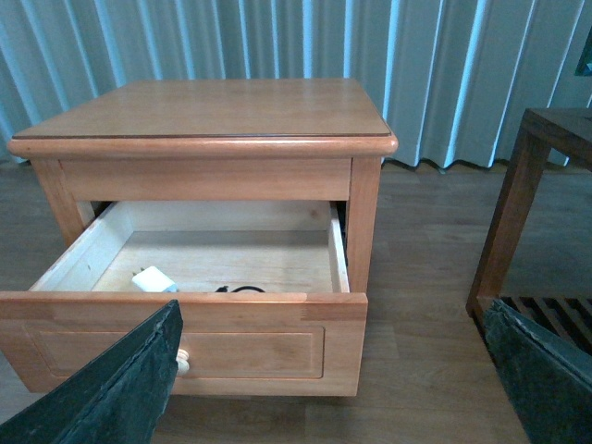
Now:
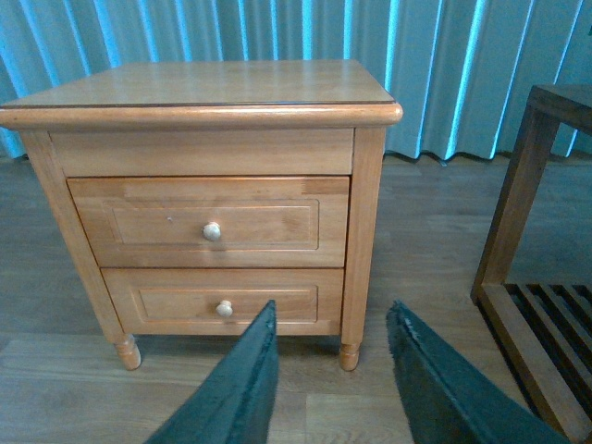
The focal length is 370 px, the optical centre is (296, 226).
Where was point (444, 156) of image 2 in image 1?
[443, 164]
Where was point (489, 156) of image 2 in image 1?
[488, 165]
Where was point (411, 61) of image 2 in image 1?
[410, 71]
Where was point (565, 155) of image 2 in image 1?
[563, 165]
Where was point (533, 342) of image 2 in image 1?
hidden
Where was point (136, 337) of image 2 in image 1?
hidden
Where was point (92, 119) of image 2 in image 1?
[100, 149]
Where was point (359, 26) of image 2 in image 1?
[359, 36]
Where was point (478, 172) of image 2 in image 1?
[476, 180]
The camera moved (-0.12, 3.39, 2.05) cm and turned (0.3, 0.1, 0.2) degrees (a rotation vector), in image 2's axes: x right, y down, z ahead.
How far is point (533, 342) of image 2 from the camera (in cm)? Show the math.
Same point in image 1: hidden, so can't triangulate
Depth by eye ≈ 65.6 cm
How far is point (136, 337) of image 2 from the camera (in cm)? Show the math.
Same point in image 1: hidden, so can't triangulate
Depth by eye ≈ 76.2 cm
